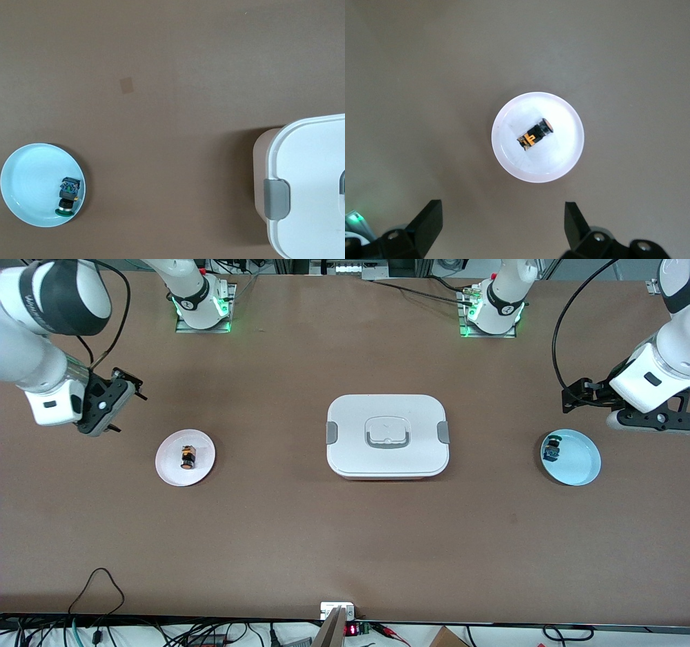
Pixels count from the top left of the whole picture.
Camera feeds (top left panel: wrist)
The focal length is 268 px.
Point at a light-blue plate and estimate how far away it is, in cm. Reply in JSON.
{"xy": [32, 182], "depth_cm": 58.7}
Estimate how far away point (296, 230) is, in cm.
41.8
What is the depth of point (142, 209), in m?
0.588
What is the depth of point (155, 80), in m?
0.538
